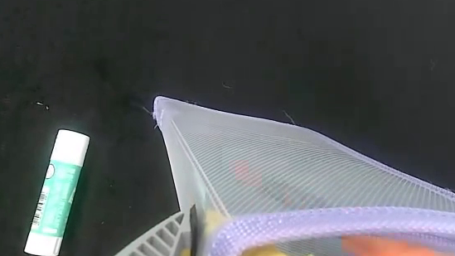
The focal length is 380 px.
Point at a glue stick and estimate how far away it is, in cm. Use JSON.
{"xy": [59, 193], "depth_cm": 24.8}
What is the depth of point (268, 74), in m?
0.30
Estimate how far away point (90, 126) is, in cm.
26.8
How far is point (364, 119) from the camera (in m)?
0.32
